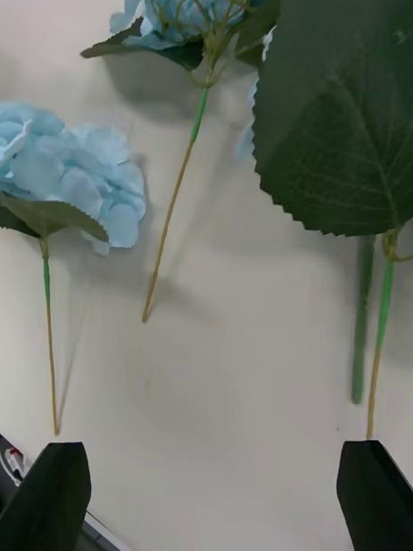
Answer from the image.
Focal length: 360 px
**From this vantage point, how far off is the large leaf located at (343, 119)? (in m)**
Roughly 0.137 m from the viewpoint.

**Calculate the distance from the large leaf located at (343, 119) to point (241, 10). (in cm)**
It's about 11.3 cm.

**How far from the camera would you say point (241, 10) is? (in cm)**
Roughly 19.8 cm from the viewpoint.

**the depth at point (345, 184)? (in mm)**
Roughly 146 mm from the viewpoint.

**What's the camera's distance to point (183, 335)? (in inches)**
10.8 in, roughly.

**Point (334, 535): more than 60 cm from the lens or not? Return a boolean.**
false

